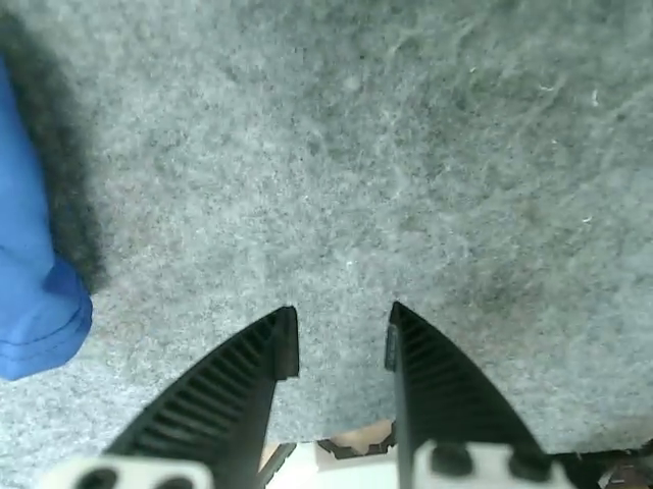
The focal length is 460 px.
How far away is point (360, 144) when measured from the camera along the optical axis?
0.14 meters

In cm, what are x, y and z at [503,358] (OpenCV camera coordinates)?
(8.1, 5.1, 20.9)

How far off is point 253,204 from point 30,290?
0.227ft

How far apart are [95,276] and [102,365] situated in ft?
0.16

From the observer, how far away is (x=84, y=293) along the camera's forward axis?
0.15 meters

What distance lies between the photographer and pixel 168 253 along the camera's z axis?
16.5 centimetres

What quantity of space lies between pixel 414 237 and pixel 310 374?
7.8 cm

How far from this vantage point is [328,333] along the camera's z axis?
0.626ft

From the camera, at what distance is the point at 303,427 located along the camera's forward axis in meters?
0.21

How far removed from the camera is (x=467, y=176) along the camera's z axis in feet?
0.51

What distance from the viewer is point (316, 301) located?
0.18 metres

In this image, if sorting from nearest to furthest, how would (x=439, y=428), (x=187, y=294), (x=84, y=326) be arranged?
(x=439, y=428) < (x=84, y=326) < (x=187, y=294)

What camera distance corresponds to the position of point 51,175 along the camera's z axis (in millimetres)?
146

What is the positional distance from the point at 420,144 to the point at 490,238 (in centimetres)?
4.8

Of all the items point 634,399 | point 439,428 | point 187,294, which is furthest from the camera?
point 634,399

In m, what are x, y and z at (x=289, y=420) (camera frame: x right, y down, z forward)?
(-0.016, 0.080, 0.212)

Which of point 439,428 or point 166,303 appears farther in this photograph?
point 166,303

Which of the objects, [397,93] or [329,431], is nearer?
[397,93]

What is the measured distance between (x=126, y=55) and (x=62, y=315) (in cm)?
7.9

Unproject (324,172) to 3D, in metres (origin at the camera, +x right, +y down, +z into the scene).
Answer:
(0.000, -0.024, 0.150)

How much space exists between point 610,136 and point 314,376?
0.470 feet

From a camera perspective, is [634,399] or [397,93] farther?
[634,399]

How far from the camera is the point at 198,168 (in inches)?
5.79
